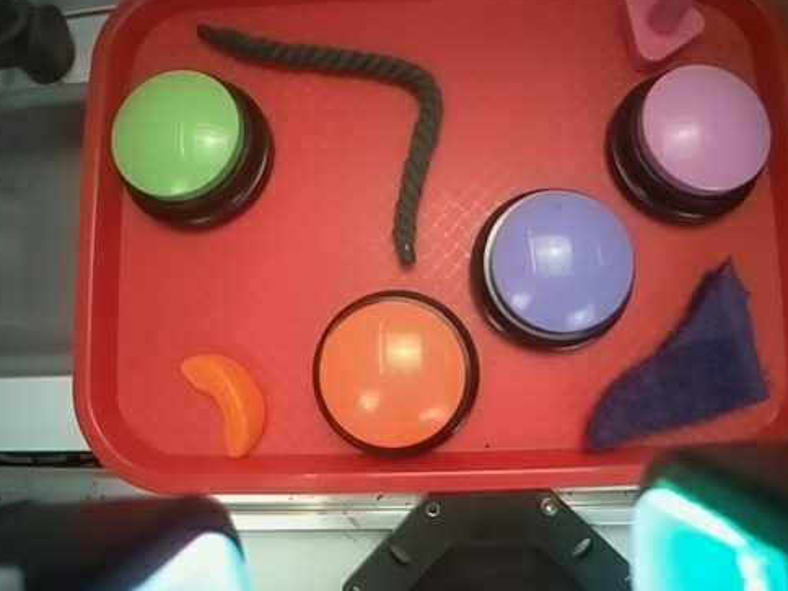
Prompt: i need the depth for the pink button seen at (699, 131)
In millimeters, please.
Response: 259 millimeters.

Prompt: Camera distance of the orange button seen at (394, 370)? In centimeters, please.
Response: 25.2 centimeters.

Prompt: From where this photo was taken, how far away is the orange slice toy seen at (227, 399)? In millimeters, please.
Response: 273 millimeters.

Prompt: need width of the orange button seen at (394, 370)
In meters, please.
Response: 0.079 meters.

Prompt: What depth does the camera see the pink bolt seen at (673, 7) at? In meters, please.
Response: 0.263 meters.

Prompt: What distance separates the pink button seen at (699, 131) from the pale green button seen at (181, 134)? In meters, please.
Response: 0.261 meters.

